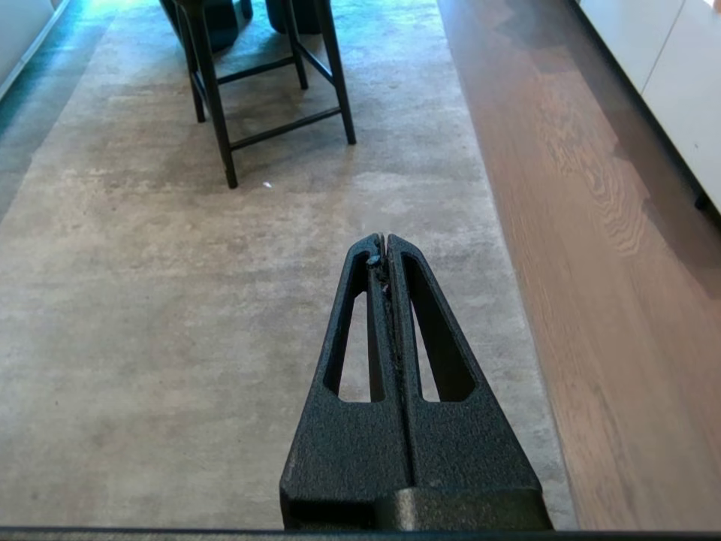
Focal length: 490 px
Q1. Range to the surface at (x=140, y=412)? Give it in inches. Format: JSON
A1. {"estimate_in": 39.9}

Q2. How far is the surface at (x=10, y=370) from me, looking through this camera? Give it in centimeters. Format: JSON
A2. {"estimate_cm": 108.6}

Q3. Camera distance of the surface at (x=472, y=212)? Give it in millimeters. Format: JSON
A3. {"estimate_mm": 1348}

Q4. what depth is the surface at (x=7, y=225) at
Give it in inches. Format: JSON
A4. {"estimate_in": 53.7}

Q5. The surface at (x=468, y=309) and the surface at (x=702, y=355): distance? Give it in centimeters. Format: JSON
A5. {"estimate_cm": 50.8}

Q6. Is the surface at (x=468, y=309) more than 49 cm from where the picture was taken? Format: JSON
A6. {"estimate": true}

